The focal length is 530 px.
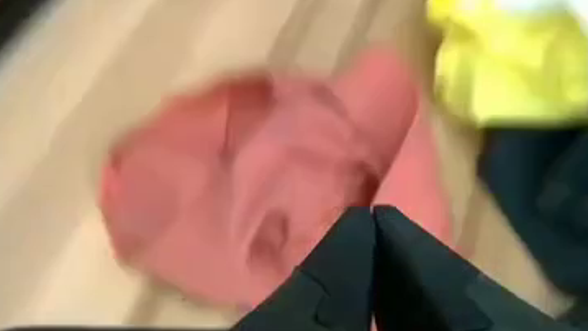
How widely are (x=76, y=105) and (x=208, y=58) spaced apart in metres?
0.088

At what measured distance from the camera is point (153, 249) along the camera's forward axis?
0.297 m

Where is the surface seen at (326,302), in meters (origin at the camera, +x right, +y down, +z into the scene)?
(0.004, 0.017, 0.066)

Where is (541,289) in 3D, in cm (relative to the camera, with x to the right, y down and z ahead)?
(15.8, 7.9, 33.2)

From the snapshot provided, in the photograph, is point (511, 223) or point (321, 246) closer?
point (321, 246)

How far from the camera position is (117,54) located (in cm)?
34.2

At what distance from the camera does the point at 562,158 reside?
12.82 inches

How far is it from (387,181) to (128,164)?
14.7 centimetres

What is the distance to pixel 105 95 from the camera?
1.081 ft

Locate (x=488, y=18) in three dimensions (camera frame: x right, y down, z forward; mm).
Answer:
(123, -92, 322)

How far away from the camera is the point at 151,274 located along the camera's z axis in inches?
11.55

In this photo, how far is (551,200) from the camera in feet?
1.096

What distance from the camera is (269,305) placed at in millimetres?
66

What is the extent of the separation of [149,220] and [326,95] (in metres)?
0.130

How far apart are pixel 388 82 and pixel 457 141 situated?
0.072m

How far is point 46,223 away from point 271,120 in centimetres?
13.8

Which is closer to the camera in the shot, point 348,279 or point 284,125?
point 348,279

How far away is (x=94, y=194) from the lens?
1.001ft

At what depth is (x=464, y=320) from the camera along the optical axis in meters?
0.061

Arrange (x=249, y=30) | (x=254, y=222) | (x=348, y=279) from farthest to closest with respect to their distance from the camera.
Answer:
(x=249, y=30) > (x=254, y=222) > (x=348, y=279)

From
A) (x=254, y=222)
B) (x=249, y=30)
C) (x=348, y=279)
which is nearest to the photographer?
(x=348, y=279)

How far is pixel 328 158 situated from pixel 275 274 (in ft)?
0.240
